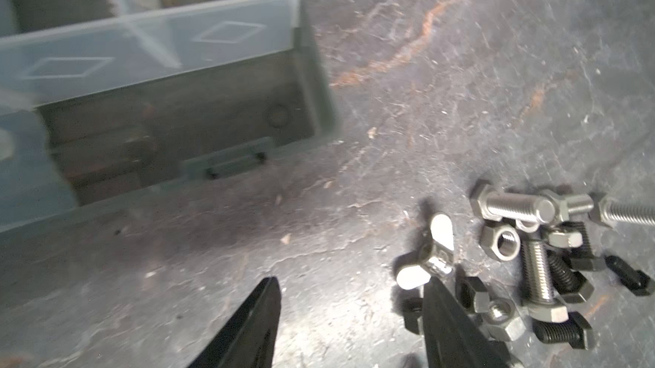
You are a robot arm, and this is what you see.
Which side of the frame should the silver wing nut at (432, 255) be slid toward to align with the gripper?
Left.
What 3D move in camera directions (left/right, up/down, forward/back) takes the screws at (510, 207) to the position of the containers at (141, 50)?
Left by 20.2 cm / up by 7.9 cm / back by 4.9 cm.
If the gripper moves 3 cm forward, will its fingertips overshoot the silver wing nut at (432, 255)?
No.
